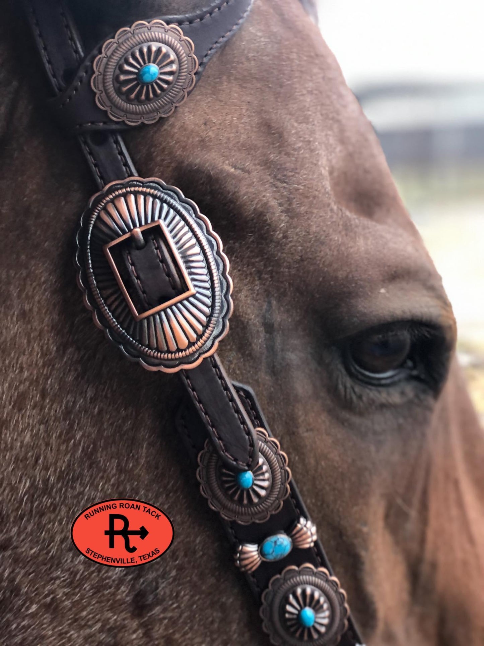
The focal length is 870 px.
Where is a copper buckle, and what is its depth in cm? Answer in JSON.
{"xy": [175, 257], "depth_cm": 35.3}
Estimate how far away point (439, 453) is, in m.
0.468
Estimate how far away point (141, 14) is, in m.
0.366
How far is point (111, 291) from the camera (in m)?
0.356
